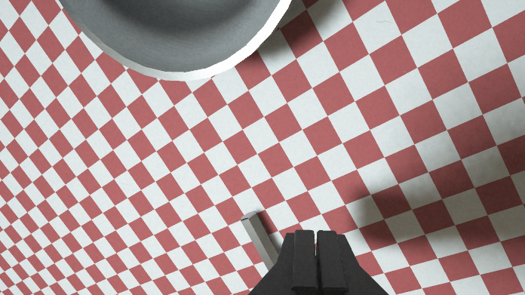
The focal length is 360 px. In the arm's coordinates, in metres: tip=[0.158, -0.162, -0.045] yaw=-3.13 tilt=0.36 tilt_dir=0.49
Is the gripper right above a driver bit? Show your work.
Driver bit: at (260, 238)
Where the gripper would land: (338, 213)
Offset right in the image ≈ -0.035 m
Offset up in the image ≈ -0.018 m
Image right, in the arm's axes = (cos(yaw), sin(yaw)) = (cos(-3.13), sin(-3.13)) = (-1.000, -0.012)
Image up, in the arm's axes = (-sin(yaw), cos(yaw)) = (0.012, -1.000)
Move = offset right × image right + offset up × image up = -0.035 × (-1.000, -0.012) + (-0.018) × (0.012, -1.000) = (0.035, 0.018) m
Goal = tip + move = (0.158, -0.162) + (0.035, 0.018) = (0.193, -0.144) m
Distance to move = √(0.035² + 0.018²) = 0.039 m
Lined up (within 0.02 m)? 0.039 ≥ 0.02, so no
